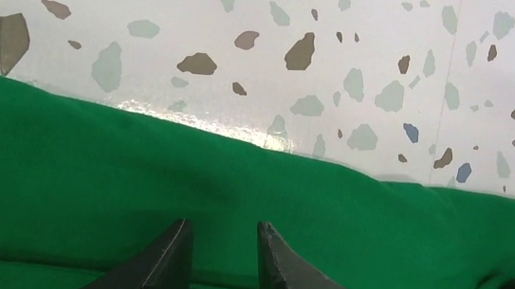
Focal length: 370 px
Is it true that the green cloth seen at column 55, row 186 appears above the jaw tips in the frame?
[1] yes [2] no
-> [1]
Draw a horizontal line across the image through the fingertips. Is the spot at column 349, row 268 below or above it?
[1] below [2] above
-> [1]
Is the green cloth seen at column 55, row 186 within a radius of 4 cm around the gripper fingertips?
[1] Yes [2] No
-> [2]
